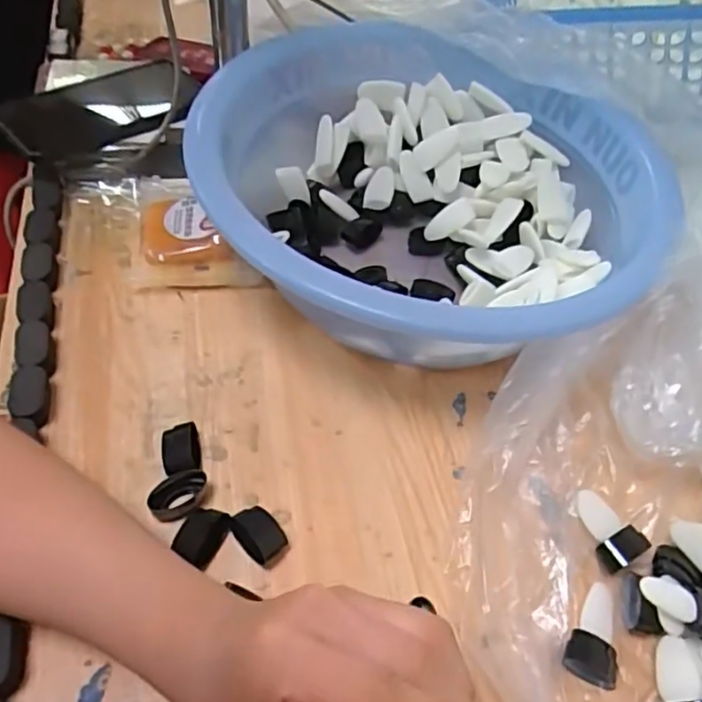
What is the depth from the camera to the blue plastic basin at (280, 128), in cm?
47.9
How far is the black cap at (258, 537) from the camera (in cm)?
36.0
